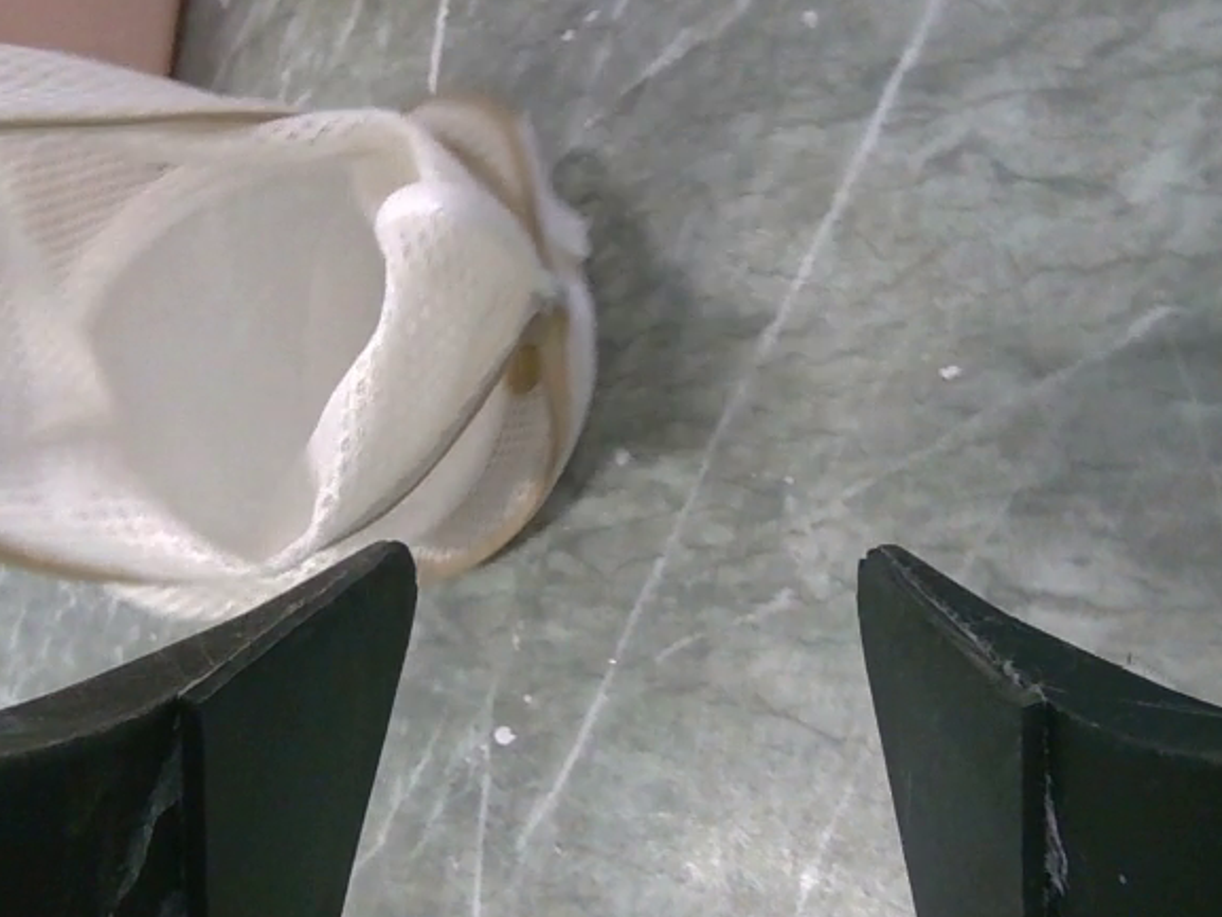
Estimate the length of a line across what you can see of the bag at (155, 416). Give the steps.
Real size ≈ 13.2 cm
Endpoints: (135, 600), (193, 89)
Size in pixels = √((193 − 135)² + (600 − 89)²) = 514 px
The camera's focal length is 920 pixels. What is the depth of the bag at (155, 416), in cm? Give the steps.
Depth = focal length × real size / size in pixels = 920 × 13.2 / 514 = 23.6 cm
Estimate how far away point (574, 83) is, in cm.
29.9
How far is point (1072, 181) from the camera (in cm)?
20.1
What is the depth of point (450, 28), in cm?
34.2
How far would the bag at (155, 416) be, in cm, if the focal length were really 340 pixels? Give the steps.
Depth = focal length × real size / size in pixels = 340 × 13.2 / 514 = 8.7 cm
